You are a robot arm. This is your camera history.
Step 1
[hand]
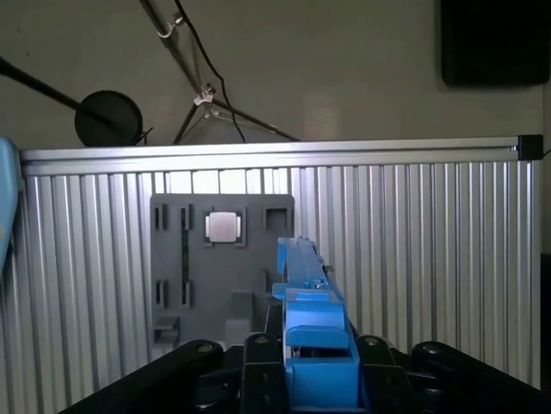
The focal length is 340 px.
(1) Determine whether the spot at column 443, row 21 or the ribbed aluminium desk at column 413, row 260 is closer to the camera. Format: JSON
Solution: {"estimate": "ribbed aluminium desk at column 413, row 260"}
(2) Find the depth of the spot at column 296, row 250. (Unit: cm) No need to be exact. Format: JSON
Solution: {"estimate_cm": 18}
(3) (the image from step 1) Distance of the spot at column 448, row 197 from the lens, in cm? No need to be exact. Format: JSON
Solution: {"estimate_cm": 52}
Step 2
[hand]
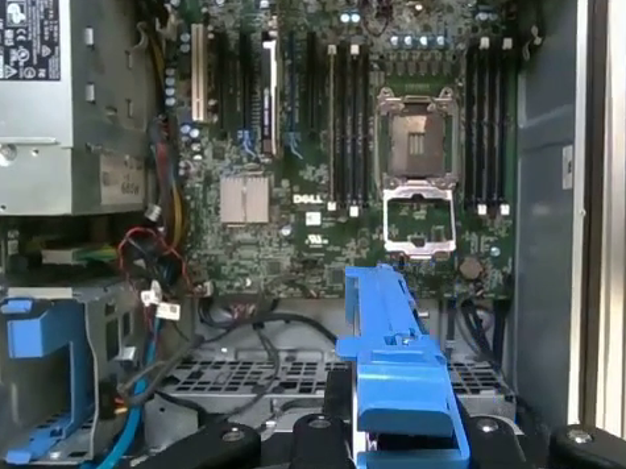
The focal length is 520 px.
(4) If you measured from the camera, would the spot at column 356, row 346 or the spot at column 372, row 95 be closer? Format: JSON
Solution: {"estimate": "spot at column 356, row 346"}
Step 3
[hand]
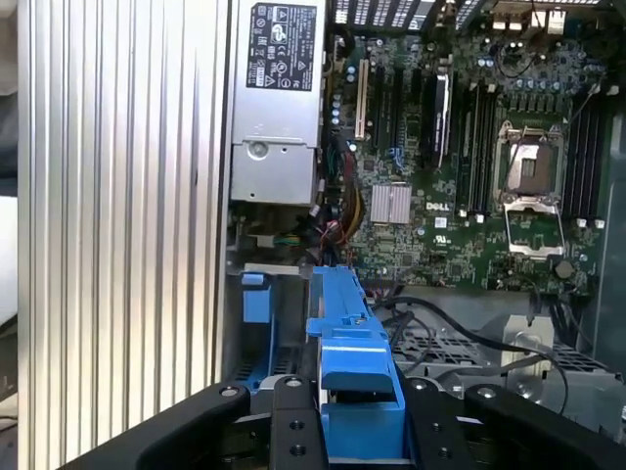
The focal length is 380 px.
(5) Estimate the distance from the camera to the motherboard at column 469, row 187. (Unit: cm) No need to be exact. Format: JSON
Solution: {"estimate_cm": 44}
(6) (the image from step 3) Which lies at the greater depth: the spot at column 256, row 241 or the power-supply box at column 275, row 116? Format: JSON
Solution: {"estimate": "spot at column 256, row 241"}
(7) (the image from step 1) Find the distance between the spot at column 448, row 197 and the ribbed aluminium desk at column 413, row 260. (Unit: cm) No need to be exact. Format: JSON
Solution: {"estimate_cm": 11}
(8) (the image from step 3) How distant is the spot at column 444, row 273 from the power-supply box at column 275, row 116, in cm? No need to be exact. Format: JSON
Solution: {"estimate_cm": 27}
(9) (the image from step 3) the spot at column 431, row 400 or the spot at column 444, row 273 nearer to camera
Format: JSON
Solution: {"estimate": "spot at column 431, row 400"}
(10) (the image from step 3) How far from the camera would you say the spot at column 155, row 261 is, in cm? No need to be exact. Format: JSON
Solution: {"estimate_cm": 47}
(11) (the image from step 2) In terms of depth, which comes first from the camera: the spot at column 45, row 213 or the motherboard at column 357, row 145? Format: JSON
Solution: {"estimate": "spot at column 45, row 213"}
